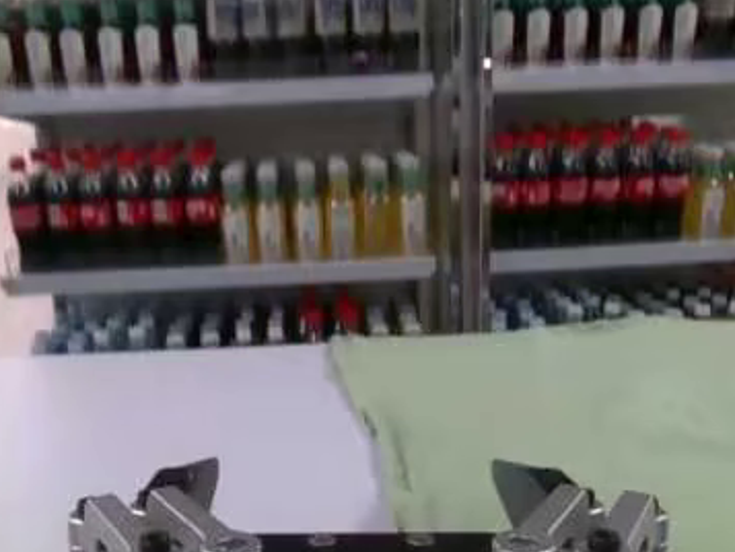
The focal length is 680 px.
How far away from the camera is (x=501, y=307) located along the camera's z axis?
1582mm

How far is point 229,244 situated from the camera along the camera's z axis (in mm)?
1372

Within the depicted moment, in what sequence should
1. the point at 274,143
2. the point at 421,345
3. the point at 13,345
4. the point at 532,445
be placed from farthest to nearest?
the point at 13,345
the point at 274,143
the point at 421,345
the point at 532,445

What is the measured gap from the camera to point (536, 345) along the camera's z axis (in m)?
0.683

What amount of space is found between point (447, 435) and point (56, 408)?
0.329m

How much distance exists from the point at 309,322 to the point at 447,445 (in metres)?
0.956

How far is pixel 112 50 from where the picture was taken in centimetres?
129.0

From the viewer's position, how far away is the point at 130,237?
135.4 centimetres

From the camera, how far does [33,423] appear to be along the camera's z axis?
0.533 metres

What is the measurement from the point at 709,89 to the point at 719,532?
5.254ft

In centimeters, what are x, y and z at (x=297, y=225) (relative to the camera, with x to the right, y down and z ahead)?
(-14.4, -10.1, 137.8)

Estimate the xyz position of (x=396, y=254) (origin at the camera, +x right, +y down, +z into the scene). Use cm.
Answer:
(5.7, -4.3, 141.5)

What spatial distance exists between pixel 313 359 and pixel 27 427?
262 mm

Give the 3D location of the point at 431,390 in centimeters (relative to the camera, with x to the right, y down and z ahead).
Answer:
(5.4, 9.8, 58.6)

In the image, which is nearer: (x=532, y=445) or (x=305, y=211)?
(x=532, y=445)

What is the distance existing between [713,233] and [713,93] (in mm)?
467

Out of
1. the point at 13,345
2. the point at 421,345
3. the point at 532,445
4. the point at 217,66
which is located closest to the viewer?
the point at 532,445

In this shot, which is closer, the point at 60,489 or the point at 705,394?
the point at 60,489

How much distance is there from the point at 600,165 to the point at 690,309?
38.4 cm

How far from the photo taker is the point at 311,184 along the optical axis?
4.496 ft

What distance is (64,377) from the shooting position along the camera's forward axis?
0.617 metres

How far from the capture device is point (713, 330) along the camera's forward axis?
28.11 inches

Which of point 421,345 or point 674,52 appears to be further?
point 674,52
